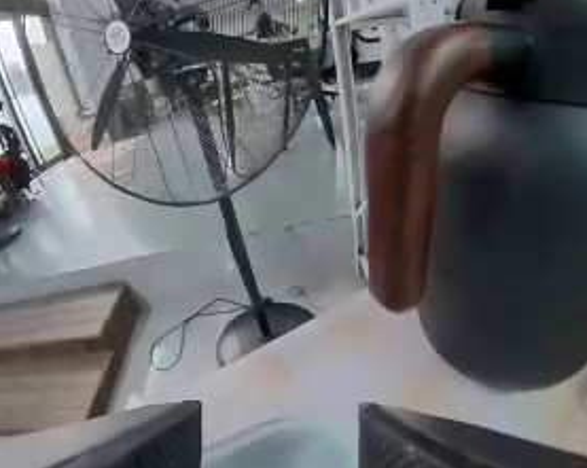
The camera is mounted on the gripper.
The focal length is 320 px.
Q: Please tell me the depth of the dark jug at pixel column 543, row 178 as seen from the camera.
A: 11.1 centimeters.
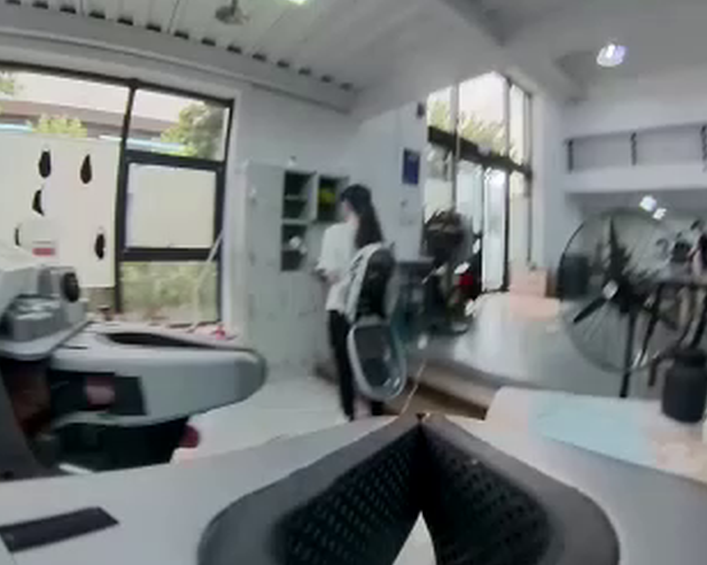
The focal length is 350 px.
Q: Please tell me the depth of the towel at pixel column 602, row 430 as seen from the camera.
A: 73.9 centimeters.
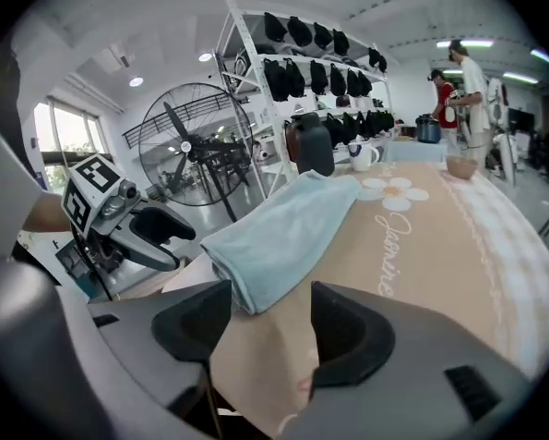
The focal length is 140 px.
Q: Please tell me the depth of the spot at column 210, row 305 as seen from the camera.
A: 6.8 centimeters.
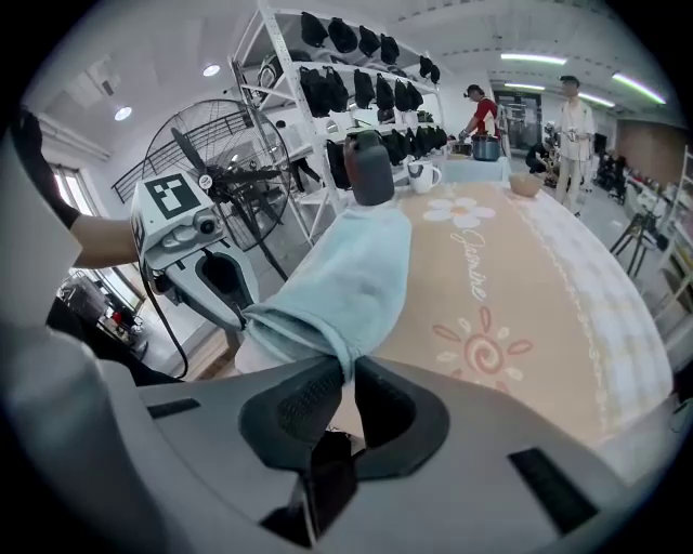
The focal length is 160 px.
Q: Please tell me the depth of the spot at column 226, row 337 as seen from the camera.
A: 101.1 centimeters.
